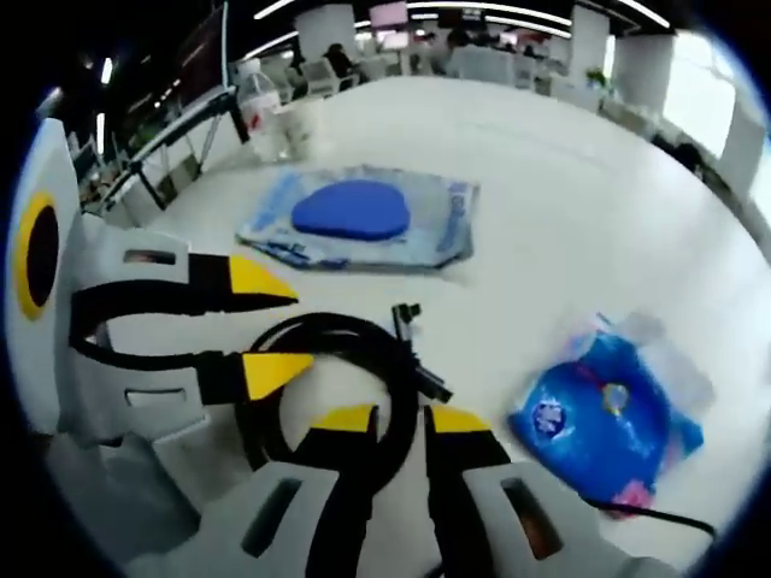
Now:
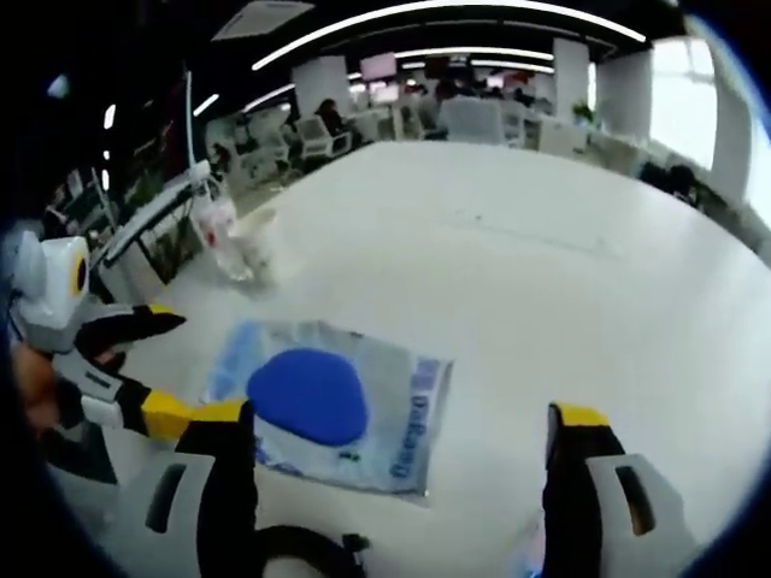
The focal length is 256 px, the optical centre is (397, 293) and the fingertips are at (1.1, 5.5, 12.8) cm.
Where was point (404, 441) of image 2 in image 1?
[446, 226]
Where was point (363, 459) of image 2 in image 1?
[409, 242]
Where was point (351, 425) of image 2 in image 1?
[396, 221]
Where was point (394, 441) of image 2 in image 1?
[436, 230]
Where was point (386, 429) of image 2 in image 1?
[428, 223]
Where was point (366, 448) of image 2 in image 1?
[412, 236]
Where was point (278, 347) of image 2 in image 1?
[321, 184]
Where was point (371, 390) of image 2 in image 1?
[412, 201]
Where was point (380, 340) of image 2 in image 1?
[417, 172]
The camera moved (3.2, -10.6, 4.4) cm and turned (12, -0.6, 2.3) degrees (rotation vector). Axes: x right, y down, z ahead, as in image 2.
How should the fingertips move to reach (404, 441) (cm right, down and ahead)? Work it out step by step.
In image 1: (446, 226)
Lens distortion: too large to triangulate
Estimated depth ≈ 14.3 cm
Right of the camera ≈ 0.5 cm
Down from the camera ≈ 9.5 cm
From the fingertips = (right, down, depth) − fingertips = (0.5, 9.5, 14.3) − (1.1, 5.5, 12.8) = (-0.6, 4.0, 1.5) cm
Is that point where the fingertips would close? no
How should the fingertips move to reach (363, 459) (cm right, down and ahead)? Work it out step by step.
In image 1: (409, 242)
Lens distortion: too large to triangulate
Estimated depth ≈ 14.1 cm
Right of the camera ≈ -2.2 cm
Down from the camera ≈ 10.9 cm
From the fingertips = (right, down, depth) − fingertips = (-2.2, 10.9, 14.1) − (1.1, 5.5, 12.8) = (-3.3, 5.4, 1.3) cm
Is that point where the fingertips would close? no
